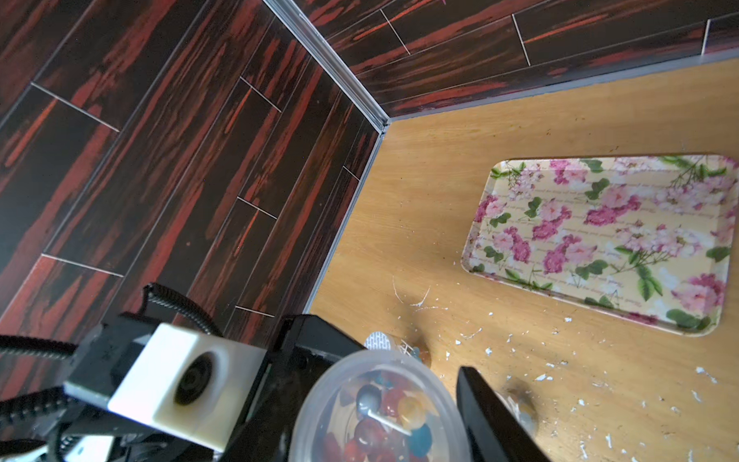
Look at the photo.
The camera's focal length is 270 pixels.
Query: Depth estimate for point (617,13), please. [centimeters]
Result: 39.0
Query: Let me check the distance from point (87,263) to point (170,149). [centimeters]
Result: 24.2
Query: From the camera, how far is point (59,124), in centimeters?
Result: 45.3
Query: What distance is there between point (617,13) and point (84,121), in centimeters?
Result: 86.1
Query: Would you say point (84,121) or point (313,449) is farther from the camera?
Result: point (84,121)
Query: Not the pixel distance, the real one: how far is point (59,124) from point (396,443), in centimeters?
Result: 67.3
